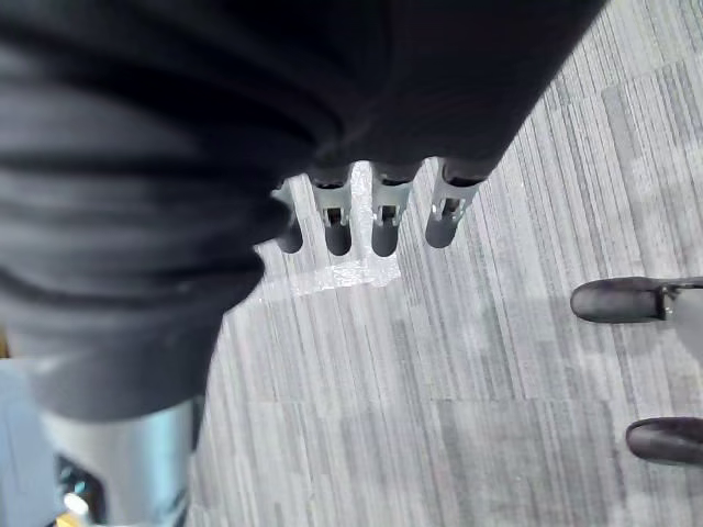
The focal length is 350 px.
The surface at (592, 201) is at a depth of 53.3cm.
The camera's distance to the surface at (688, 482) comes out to 48.1cm.
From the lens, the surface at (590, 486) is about 54.9cm away.
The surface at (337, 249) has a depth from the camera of 19.4cm.
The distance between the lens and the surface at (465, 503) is 65.3cm.
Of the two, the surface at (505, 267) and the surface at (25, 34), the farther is the surface at (505, 267).
